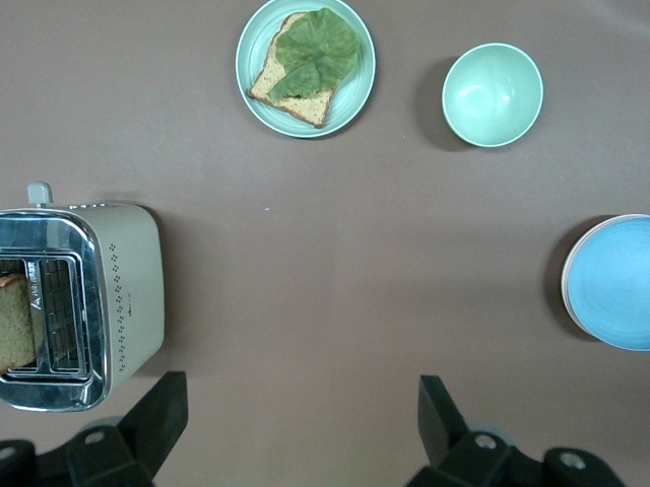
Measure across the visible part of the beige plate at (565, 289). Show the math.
Actual size ~ 18.9 cm
Edges: (605, 220), (605, 343)
Size in pixels = 343 - 220 = 123 px
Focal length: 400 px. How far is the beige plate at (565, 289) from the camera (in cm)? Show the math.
Distance from the camera = focal length * actual size / size in pixels = 400 * 18.9 / 123 = 61.5 cm
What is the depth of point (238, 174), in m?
0.604
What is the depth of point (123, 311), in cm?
50.3
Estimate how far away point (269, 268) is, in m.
0.625
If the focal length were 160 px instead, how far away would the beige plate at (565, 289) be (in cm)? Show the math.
Distance from the camera = focal length * actual size / size in pixels = 160 * 18.9 / 123 = 24.6 cm
